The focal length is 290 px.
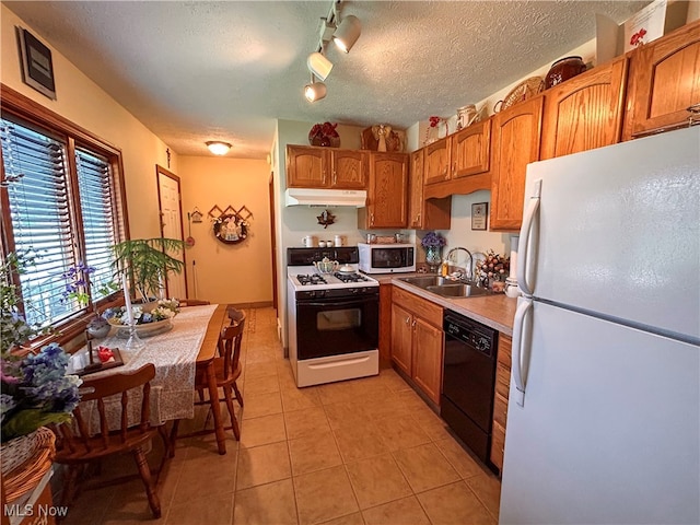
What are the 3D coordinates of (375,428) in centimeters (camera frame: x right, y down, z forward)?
(19, 120, 213)

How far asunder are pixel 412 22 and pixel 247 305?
4.51 metres

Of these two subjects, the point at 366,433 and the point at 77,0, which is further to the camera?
the point at 366,433

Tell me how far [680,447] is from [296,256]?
2.85 m

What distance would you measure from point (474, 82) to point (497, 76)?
16 cm

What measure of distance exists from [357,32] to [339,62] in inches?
21.1

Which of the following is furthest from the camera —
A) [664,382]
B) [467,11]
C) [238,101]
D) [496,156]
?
[238,101]

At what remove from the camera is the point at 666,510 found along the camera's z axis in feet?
2.62

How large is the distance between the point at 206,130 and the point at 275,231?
145 cm

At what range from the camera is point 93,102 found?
2154 mm

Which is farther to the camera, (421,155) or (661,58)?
(421,155)

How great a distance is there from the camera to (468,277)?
2.72 m

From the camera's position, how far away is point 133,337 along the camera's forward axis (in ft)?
5.62

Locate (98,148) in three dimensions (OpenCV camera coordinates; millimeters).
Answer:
(-1915, -872, 2248)

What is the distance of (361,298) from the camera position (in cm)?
263

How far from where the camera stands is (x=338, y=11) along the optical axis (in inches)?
55.2

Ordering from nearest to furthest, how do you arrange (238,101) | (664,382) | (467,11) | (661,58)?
(664,382) < (661,58) < (467,11) < (238,101)

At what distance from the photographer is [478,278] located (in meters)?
2.51

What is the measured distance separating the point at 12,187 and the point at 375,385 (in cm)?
273

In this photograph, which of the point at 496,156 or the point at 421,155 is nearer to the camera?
the point at 496,156

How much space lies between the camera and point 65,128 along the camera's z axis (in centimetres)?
181

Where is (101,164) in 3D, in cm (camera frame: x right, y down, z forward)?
(-203, -80, 241)

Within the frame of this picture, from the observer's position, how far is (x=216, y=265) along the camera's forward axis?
4746 mm
